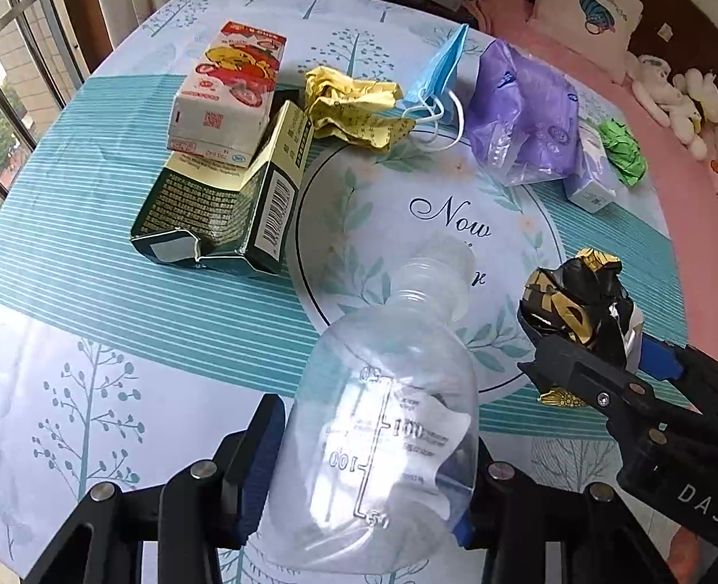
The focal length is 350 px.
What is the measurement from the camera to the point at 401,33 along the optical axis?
30.9 centimetres

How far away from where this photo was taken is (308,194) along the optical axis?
0.214 m

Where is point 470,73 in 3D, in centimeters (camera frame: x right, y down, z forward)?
(11.7, -22.9, 30.2)

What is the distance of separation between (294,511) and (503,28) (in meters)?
1.067

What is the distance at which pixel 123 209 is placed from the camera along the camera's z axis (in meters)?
0.188

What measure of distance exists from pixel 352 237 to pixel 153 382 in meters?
0.140

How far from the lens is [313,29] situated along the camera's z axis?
286 mm

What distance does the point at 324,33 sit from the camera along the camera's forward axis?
0.937 ft

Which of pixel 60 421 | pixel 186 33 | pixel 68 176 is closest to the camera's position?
pixel 60 421

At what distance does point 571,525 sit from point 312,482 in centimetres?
6.4

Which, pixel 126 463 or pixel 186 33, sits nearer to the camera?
pixel 126 463

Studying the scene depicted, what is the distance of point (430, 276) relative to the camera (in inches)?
5.35

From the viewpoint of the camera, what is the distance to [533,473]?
0.587 feet

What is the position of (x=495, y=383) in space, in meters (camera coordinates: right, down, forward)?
(0.082, 0.054, 0.194)

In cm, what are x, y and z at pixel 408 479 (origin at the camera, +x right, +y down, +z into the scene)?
(1.1, 4.0, 6.8)

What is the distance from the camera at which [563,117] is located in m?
0.238

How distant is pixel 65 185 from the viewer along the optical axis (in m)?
0.187

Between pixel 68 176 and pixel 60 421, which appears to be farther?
pixel 68 176

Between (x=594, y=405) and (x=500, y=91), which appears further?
(x=500, y=91)

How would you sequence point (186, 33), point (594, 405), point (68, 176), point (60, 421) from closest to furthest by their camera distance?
1. point (594, 405)
2. point (60, 421)
3. point (68, 176)
4. point (186, 33)

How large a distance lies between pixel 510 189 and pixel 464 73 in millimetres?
152

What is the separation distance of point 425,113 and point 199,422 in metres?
0.274
